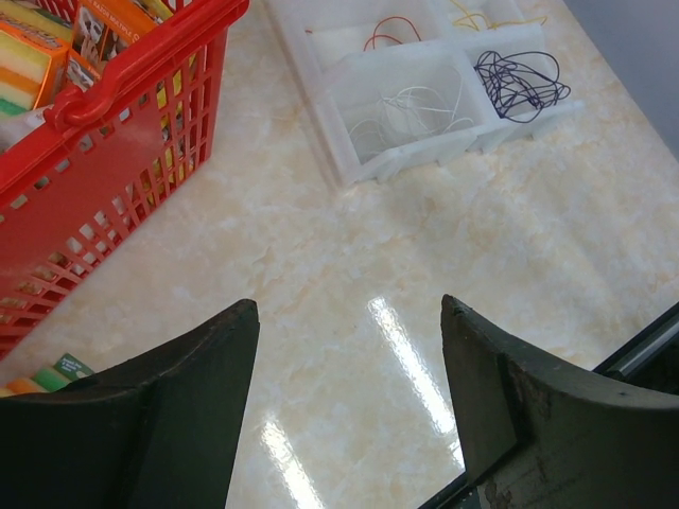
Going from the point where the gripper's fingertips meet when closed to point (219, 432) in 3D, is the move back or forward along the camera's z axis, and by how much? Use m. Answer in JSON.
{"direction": "back", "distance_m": 0.043}

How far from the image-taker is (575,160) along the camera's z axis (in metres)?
0.60

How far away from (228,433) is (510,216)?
0.51 m

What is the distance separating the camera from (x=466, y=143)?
1.595 feet

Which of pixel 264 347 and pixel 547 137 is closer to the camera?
pixel 264 347

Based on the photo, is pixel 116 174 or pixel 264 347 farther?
pixel 264 347

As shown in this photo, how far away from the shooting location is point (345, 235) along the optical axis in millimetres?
484

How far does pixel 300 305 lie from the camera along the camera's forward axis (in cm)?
45.1

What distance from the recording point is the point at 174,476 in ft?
0.26

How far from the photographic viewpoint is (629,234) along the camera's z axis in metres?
0.58

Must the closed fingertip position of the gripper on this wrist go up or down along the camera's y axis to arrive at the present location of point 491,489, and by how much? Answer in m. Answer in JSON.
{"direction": "down", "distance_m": 0.035}

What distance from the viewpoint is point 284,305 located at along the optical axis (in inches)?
17.59

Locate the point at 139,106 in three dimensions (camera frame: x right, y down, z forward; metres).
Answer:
(-0.135, -0.098, 0.270)

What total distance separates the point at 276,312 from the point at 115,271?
16.8 centimetres

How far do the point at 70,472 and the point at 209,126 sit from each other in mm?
380

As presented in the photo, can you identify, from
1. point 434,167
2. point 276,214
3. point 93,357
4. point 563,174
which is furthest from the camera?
point 563,174

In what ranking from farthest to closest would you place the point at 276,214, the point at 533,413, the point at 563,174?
the point at 563,174 → the point at 276,214 → the point at 533,413

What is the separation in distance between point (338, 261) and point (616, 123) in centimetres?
50.5

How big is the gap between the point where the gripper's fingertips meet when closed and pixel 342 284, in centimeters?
31.9

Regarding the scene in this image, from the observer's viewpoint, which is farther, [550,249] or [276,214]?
[550,249]

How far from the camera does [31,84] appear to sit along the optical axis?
0.33m

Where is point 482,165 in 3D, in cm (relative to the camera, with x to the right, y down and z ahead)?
(18.4, -12.0, 55.6)

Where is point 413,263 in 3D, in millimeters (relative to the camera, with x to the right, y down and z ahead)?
(81, 10, 494)

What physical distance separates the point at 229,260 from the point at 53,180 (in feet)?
0.70

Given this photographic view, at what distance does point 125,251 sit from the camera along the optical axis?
1.393 ft

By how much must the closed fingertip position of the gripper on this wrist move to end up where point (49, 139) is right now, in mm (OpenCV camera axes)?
(-150, -78, 58)

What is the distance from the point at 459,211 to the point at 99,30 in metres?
0.42
